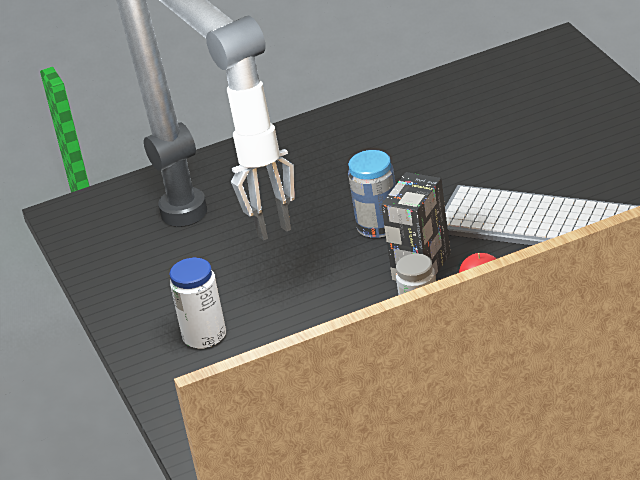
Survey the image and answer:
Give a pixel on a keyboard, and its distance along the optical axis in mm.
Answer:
(521,214), 3379 mm

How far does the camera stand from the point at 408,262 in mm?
3151

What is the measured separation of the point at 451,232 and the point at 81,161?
1825 mm

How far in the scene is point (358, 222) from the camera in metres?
3.405

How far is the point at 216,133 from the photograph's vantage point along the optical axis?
5.395 meters

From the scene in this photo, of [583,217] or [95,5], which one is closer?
[583,217]

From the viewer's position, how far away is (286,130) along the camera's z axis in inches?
146.76

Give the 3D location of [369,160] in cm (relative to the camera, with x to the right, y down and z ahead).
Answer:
(8.3, -13.4, 335.7)

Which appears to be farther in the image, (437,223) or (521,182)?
(521,182)

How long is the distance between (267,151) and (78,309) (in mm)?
482

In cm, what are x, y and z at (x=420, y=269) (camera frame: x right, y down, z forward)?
(15.8, 4.6, 313.2)

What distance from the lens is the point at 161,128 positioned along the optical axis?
3.420 m

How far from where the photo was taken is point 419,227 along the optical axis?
3.210 metres

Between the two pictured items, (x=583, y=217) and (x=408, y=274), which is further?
(x=583, y=217)

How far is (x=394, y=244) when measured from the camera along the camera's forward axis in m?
3.258

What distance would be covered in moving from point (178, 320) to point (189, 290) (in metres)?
0.084

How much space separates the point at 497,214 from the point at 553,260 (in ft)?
2.342

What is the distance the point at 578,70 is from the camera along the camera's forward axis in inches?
147.88
